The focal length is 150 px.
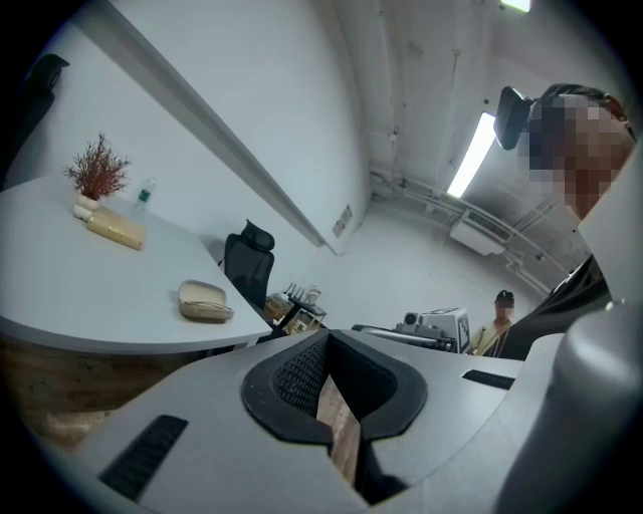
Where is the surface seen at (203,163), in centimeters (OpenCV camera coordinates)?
(-83.8, -63.3, 77.7)

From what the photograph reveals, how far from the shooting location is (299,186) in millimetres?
1451

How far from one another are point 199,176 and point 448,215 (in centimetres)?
375.3

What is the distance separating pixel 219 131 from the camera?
730 mm

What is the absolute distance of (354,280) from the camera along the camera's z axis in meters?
2.952

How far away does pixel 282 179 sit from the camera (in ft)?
4.099

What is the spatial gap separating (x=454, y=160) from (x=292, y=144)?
2137mm

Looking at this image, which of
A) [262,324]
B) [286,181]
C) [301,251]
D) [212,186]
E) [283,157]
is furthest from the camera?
[301,251]

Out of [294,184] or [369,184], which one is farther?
[369,184]

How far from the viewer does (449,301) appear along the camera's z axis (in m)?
2.286

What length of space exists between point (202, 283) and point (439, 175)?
300.7 cm

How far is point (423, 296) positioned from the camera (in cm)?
247.4

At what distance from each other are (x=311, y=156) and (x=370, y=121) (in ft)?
3.678

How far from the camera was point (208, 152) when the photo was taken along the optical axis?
2.506 feet

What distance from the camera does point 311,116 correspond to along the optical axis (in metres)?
1.106

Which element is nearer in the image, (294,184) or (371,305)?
(294,184)

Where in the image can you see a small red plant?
(96,172)

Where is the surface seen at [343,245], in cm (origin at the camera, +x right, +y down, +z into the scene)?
(34.8, -20.9, 310.6)
